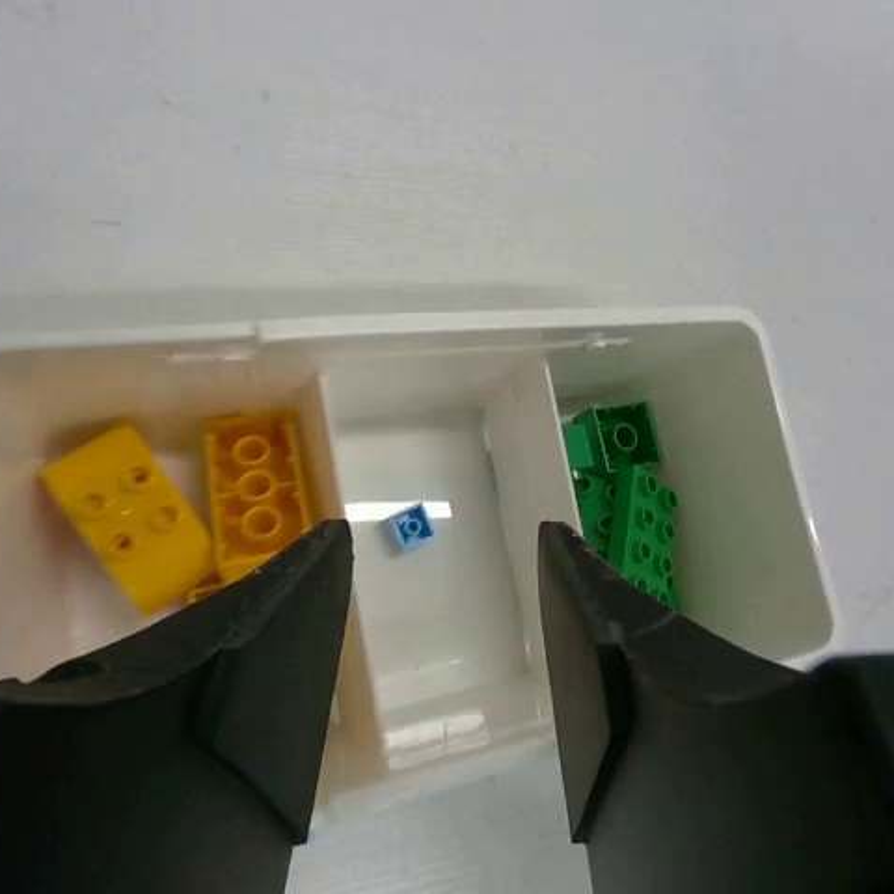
**Question:** Filling the blank in 'the small blue lego at (410, 526) is to the ___ of the green brick at (641, 511)', which word makes it true, left or right?
**Answer:** left

**Question:** If the small blue lego at (410, 526) and the green brick at (641, 511) exchange spots in this image, where does the small blue lego at (410, 526) sit relative to the green brick at (641, 511), right or left?
**Answer:** right

